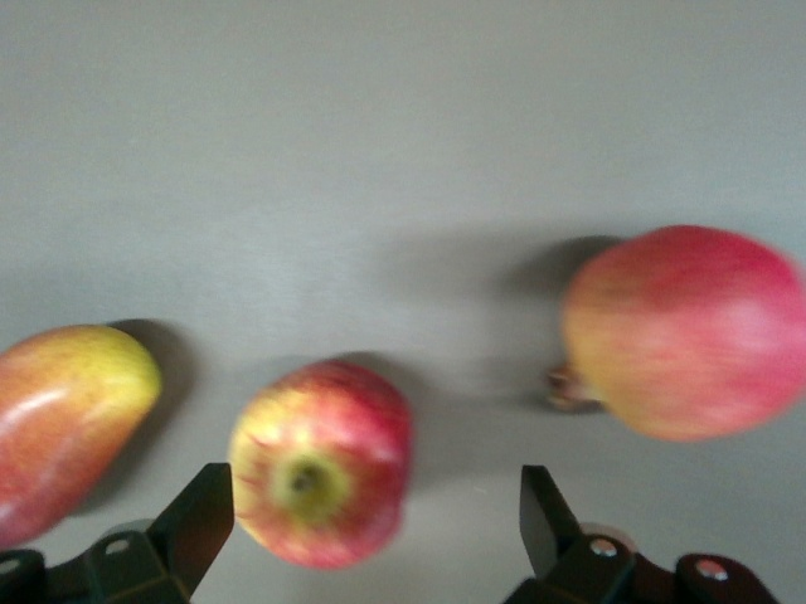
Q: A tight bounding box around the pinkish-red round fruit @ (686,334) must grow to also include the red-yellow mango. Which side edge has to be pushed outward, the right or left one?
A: left
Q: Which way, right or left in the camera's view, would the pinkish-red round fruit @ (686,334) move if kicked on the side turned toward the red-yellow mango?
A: right
